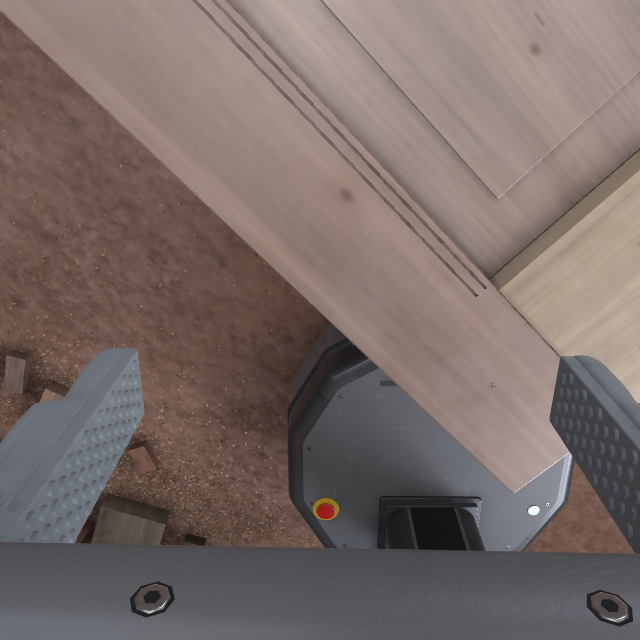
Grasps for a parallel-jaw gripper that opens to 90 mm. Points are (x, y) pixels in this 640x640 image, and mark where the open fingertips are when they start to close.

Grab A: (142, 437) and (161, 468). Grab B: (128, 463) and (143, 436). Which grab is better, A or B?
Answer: A

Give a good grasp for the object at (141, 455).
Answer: [[126, 459], [163, 454]]

